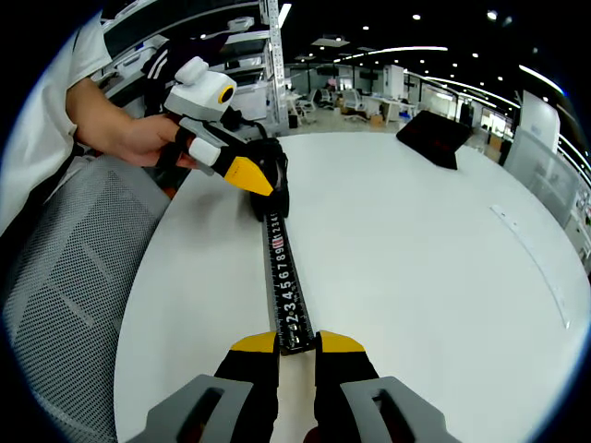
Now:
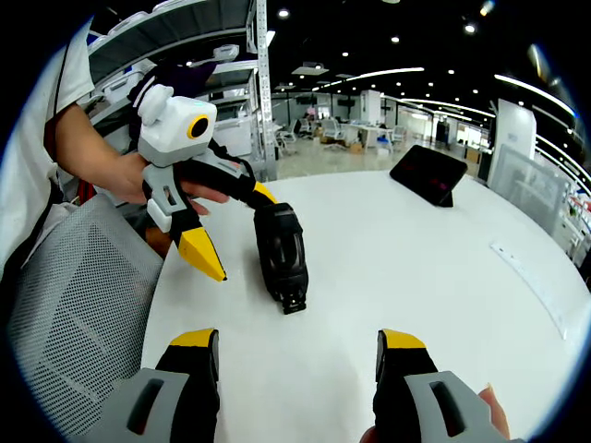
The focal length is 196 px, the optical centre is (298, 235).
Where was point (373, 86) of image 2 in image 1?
[396, 61]
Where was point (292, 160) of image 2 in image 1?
[310, 128]
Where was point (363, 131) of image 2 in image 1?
[385, 105]
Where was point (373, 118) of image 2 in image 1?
[396, 93]
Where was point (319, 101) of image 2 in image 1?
[341, 73]
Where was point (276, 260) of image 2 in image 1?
moved
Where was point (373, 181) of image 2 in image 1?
[380, 142]
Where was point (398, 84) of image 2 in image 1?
[422, 61]
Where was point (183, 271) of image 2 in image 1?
[186, 210]
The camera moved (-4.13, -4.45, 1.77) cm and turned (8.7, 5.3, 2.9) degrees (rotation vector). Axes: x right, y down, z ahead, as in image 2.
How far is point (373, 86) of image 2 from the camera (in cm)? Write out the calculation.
Same point in image 1: (396, 61)
Lens distortion: too large to triangulate
Estimated depth ≈ 399.9 cm
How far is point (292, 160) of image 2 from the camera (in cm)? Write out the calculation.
Same point in image 1: (310, 128)
Lens distortion: too large to triangulate
Estimated depth ≈ 335.7 cm
